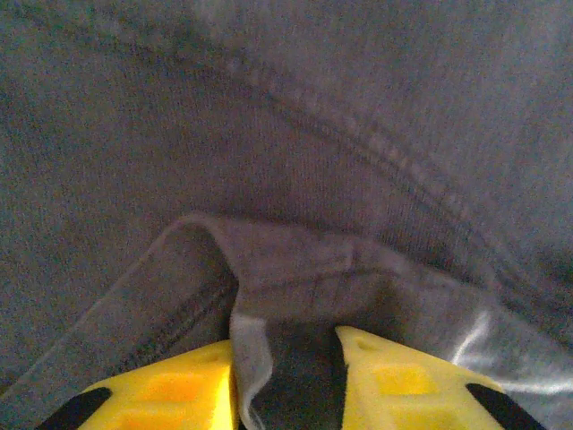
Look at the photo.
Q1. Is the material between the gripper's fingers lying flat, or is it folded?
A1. Folded and creased

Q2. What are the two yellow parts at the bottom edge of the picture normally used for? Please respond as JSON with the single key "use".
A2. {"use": "gripping and holding objects"}

Q3. Between the surface at (104, 401) and the surface at (267, 98), which is at greater depth?
A3. The surface at (267, 98).

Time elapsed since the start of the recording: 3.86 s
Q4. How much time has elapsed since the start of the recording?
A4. The elapsed time is 3.86 s.

Q5. For this image, is the brown-grey t-shirt @ (312, 134) less than 20 cm away from the camera?
A5. Yes.

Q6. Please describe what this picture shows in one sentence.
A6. The picture shows a close view of dark greyish fabric with stitched seams and a raised fold, with two yellow gripper fingers at the bottom edge.

Q7. Distance between the surface at (545, 105) and the brown-grey t-shirt @ (312, 134) please
A7. Around 7.0 cm.

